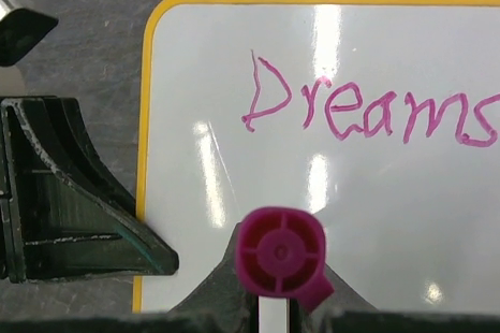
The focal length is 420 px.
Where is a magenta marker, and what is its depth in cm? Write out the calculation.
Pixel: (281, 241)
Edges: (284, 207), (284, 297)
Apparent size = 297 - 207 = 90 px
Real size ≈ 1.4 cm
Distance from the camera = focal length × real size / apparent size = 420 × 1.4 / 90 = 6.5 cm
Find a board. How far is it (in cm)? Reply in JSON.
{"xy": [446, 128], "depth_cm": 17.8}
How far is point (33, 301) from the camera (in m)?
0.368
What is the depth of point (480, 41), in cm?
16.8
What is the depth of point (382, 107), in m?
0.187
